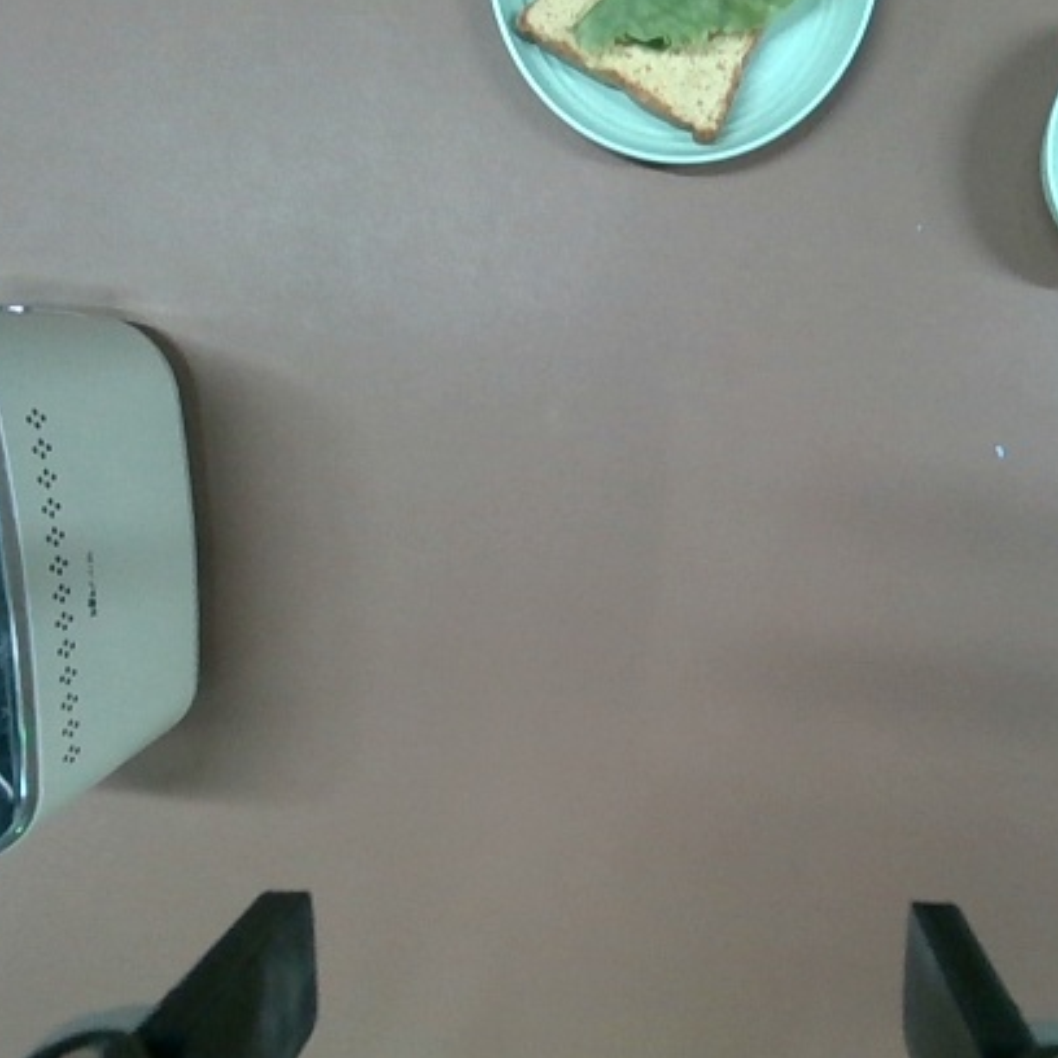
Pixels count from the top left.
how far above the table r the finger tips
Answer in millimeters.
approx. 432 millimeters
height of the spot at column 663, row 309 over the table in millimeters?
approx. 0 millimeters
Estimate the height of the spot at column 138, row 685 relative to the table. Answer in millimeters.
approx. 83 millimeters
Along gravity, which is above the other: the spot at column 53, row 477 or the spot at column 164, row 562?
the spot at column 53, row 477
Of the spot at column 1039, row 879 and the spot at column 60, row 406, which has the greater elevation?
the spot at column 60, row 406
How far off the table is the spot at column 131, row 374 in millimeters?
approx. 54 millimeters
